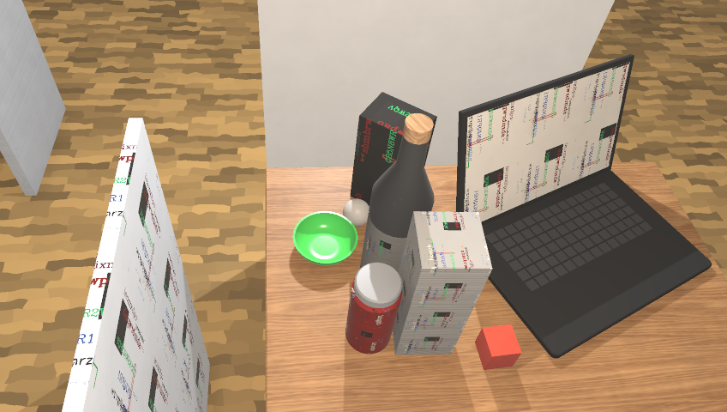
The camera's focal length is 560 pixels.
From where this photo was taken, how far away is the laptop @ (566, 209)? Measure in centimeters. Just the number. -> 92.1
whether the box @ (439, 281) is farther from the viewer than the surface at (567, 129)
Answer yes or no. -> no
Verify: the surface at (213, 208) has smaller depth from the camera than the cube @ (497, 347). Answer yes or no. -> no
